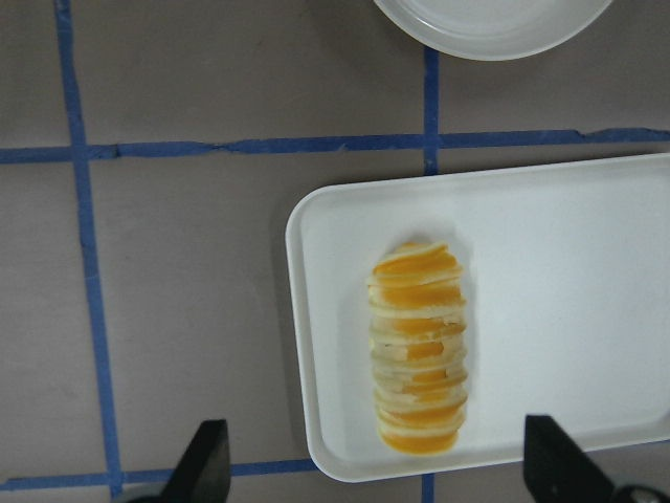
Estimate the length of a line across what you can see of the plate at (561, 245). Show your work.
Actual size ≈ 22.3 cm
Opposite edges: (475, 173), (504, 462)
Size in the image = √((504 − 475)² + (462 − 173)²) = 290 px
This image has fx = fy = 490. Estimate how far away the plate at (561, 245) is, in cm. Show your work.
Distance = focal length × actual size ÷ size in the image = 490 × 22.3 ÷ 290 = 37.7 cm
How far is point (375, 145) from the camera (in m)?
0.334
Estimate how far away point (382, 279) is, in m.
0.317
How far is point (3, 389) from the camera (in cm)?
34.6
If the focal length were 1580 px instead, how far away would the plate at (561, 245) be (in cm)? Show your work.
Distance = focal length × actual size ÷ size in the image = 1580 × 22.3 ÷ 290 = 121.5 cm
